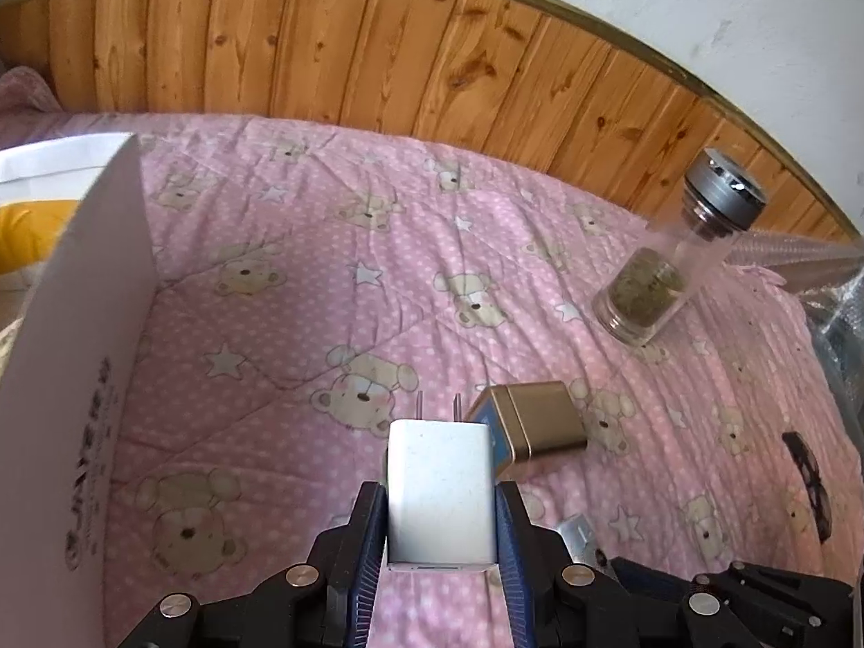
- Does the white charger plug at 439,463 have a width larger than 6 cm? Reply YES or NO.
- NO
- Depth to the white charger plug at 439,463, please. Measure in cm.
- The depth is 11.7 cm.
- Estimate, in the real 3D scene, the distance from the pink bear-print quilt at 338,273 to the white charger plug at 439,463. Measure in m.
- Around 0.224 m.
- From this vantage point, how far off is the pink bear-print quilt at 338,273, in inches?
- 11.9 in or so.
